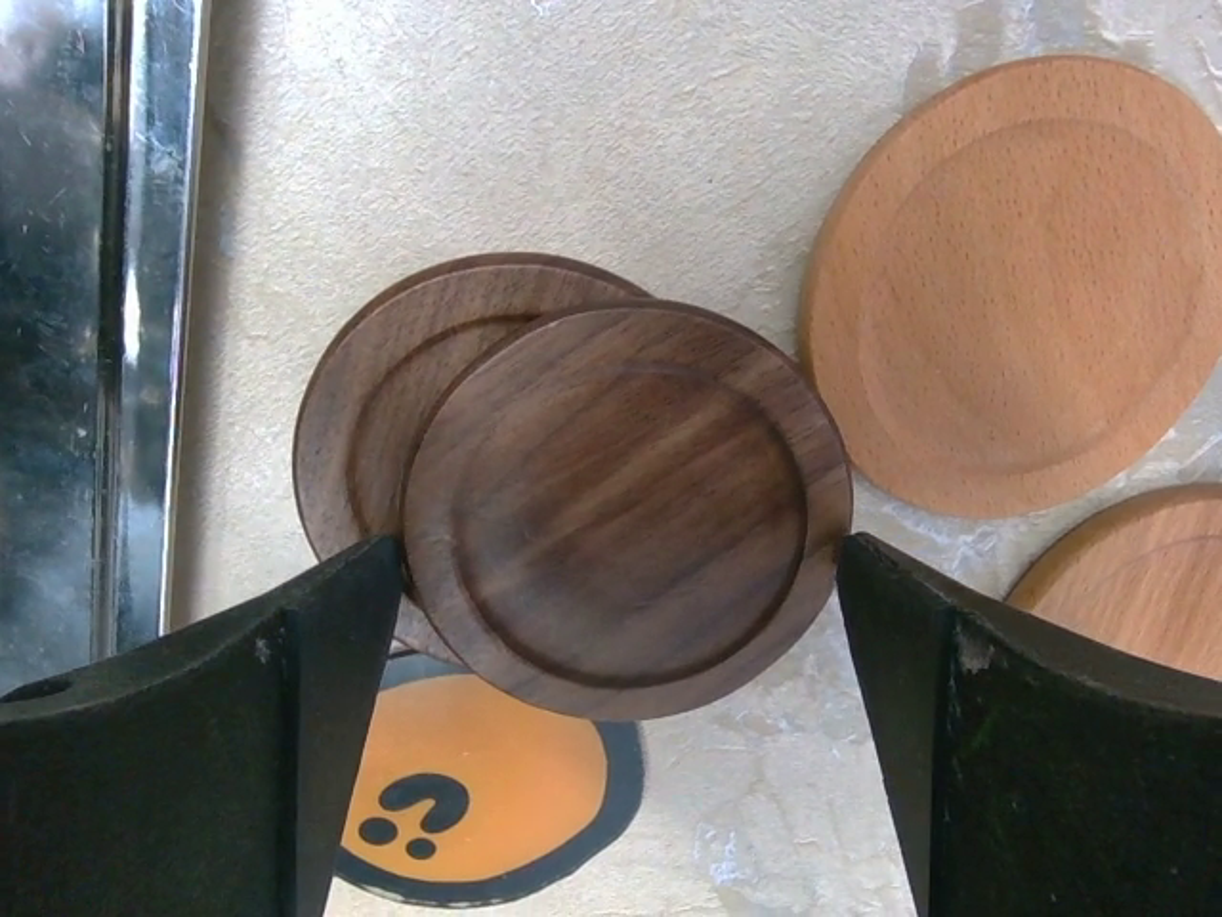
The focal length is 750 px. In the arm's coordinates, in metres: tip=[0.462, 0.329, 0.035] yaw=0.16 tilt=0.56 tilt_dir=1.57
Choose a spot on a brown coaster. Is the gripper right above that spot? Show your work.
Brown coaster: at (631, 497)
Spot straight below the gripper: (618, 548)
Error right in the picture: about 0.002 m
Error up in the picture: about 0.013 m
Picture right, in the arm's axes = (cos(yaw), sin(yaw)) = (cos(0.16), sin(0.16)) = (0.987, 0.159)
Picture up, in the arm's axes = (-sin(yaw), cos(yaw)) = (-0.159, 0.987)
Move = error right * picture right + error up * picture up = 0.002 * (0.987, 0.159) + 0.013 * (-0.159, 0.987) = (0.000, 0.013) m
New position = tip + move = (0.462, 0.329) + (0.000, 0.013) = (0.462, 0.342) m
Length of the move = sqrt(0.000^2 + 0.013^2) = 0.013 m
Lined up (within 0.02 m)? 0.013 < 0.02, so yes
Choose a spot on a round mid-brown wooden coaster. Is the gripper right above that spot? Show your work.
Round mid-brown wooden coaster: at (1012, 316)
Spot straight below the gripper: (618, 548)
Error right in the picture: about 0.080 m
Error up in the picture: about 0.044 m
Picture right, in the arm's axes = (cos(yaw), sin(yaw)) = (cos(0.16), sin(0.16)) = (0.987, 0.159)
Picture up, in the arm's axes = (-sin(yaw), cos(yaw)) = (-0.159, 0.987)
Move = error right * picture right + error up * picture up = 0.080 * (0.987, 0.159) + 0.044 * (-0.159, 0.987) = (0.072, 0.056) m
New position = tip + move = (0.462, 0.329) + (0.072, 0.056) = (0.534, 0.385) m
Length of the move = sqrt(0.072^2 + 0.056^2) = 0.091 m
Lined up (within 0.02 m)? 0.091 >= 0.02, so no
